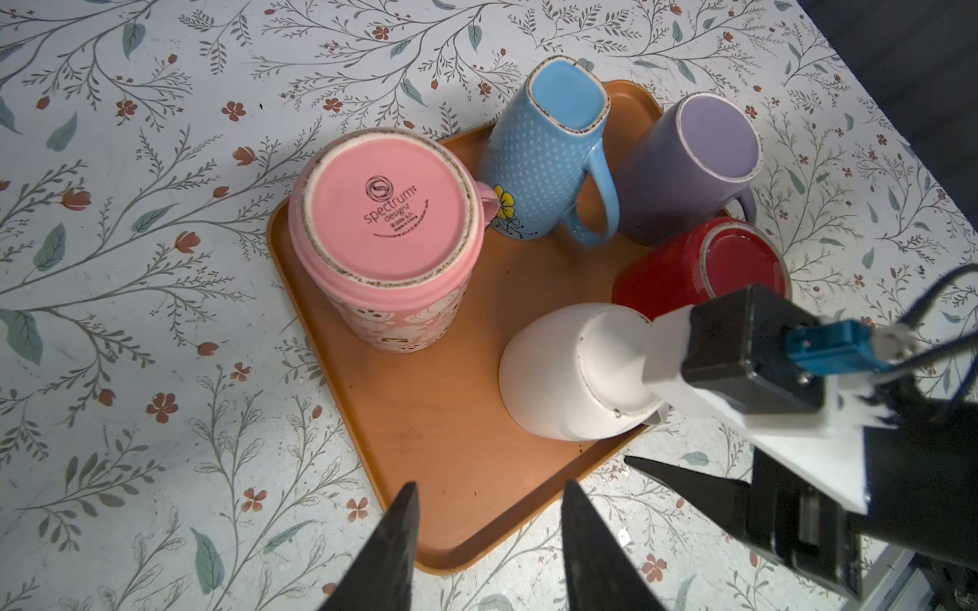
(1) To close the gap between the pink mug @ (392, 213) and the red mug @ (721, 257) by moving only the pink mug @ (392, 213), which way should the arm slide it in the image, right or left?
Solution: right
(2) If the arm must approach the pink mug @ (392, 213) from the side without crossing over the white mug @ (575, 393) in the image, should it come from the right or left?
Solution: left
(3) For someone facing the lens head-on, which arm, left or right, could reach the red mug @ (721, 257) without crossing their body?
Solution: left
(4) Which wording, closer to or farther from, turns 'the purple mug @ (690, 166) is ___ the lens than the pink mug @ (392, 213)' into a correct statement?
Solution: farther from
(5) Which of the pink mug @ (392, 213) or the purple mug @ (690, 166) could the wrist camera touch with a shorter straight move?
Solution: the pink mug
